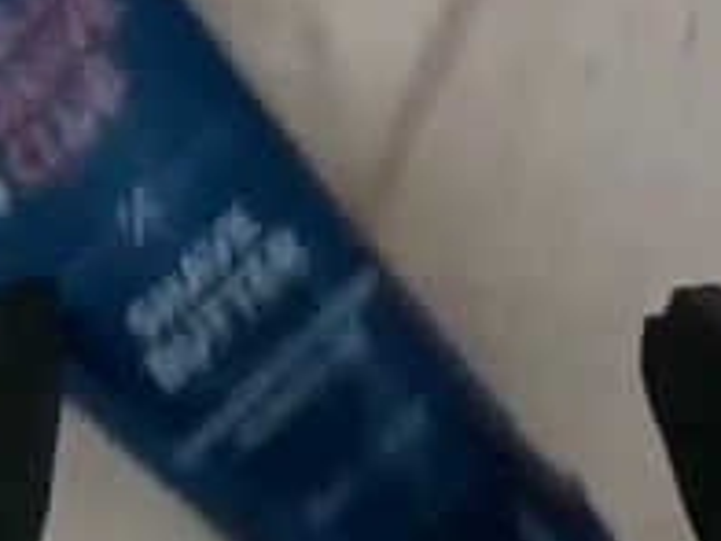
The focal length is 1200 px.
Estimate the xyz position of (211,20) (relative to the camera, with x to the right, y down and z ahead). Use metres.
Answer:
(-0.016, -0.027, 0.127)

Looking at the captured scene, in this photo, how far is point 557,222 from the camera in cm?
14.0

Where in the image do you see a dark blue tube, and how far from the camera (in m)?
(156, 281), 0.111 m

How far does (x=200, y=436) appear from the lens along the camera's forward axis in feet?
0.368

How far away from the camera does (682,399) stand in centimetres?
10.5

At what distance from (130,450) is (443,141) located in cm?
4.9

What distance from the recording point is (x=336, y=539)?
0.373 feet

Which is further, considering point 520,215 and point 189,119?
point 520,215

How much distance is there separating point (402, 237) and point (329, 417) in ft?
0.099

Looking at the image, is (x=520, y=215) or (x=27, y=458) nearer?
(x=27, y=458)

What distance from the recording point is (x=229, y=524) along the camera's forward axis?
0.378 feet

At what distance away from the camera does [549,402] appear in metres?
0.144

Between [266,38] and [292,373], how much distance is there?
0.039 metres

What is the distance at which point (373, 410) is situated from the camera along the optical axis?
114 mm

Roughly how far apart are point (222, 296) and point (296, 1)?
0.037 metres

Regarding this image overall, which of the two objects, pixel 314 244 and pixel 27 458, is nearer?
pixel 27 458

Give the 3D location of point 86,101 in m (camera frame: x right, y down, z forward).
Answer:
(-0.026, -0.016, 0.110)

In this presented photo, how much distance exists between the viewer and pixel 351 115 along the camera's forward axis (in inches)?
5.22
